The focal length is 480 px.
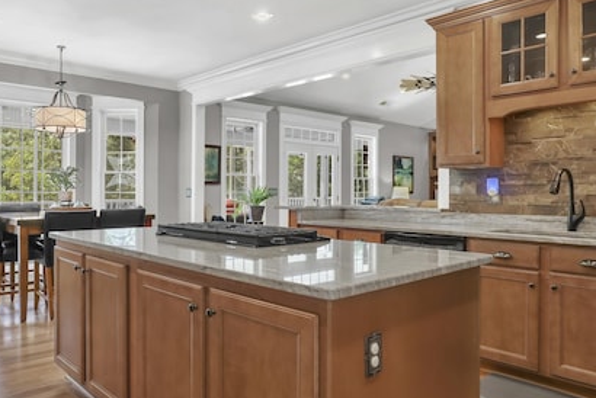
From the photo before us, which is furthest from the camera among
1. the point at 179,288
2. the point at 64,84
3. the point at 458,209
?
the point at 64,84

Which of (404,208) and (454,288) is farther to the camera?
(404,208)

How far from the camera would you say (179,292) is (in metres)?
1.78

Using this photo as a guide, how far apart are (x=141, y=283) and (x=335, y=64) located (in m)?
3.52

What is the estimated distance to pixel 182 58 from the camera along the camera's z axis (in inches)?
220

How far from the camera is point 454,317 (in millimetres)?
1777

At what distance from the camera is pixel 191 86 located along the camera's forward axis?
654cm

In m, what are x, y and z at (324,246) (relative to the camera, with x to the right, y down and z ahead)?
(0.11, 0.21, 2.17)

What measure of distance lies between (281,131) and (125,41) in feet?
12.0

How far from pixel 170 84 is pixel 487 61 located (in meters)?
4.46

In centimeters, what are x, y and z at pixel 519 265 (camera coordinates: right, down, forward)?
(127, 38, 295)

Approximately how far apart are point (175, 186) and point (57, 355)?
13.6ft

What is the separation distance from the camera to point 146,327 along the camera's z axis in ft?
6.41

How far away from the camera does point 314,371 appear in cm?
132

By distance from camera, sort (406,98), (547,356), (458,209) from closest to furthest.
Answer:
(547,356) → (458,209) → (406,98)

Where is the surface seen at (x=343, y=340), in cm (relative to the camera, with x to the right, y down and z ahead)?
(12, 39, 134)

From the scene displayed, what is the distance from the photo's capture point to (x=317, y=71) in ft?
16.7

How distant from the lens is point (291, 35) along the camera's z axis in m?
4.90

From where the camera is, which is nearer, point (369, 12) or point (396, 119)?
point (369, 12)

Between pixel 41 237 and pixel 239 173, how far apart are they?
146 inches

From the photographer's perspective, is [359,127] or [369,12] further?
[359,127]

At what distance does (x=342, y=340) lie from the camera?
134 centimetres

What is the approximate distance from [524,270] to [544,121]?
4.01 feet
